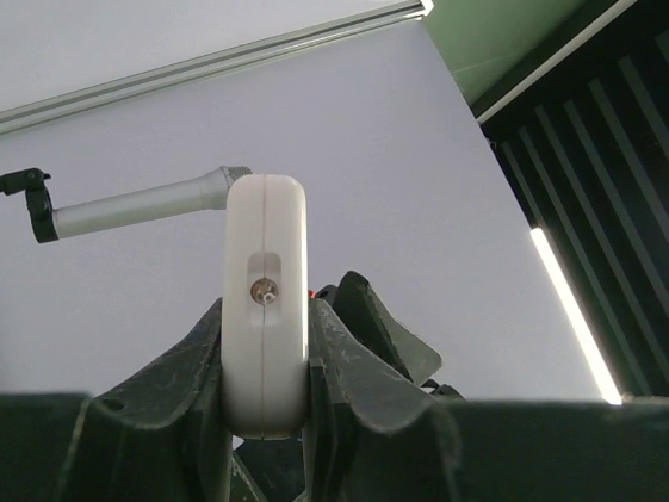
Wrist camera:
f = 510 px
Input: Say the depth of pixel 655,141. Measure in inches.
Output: I'd say 86.8 inches.
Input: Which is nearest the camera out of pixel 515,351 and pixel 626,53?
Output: That would be pixel 515,351.
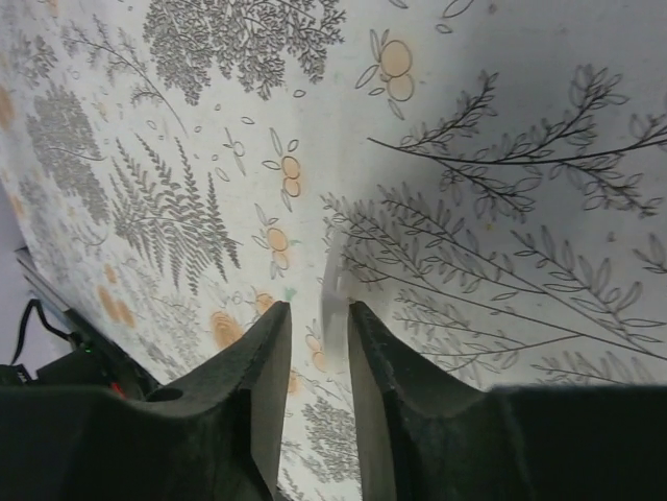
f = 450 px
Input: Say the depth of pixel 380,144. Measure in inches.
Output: I'd say 5.5 inches.
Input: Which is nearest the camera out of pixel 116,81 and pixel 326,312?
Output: That would be pixel 326,312.
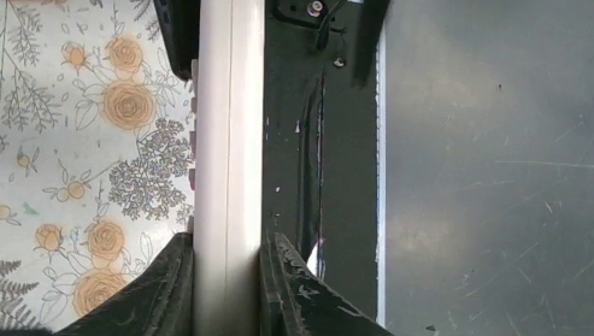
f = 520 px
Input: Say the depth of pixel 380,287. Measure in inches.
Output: I'd say 18.3 inches.
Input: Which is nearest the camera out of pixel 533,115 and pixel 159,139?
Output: That would be pixel 159,139.
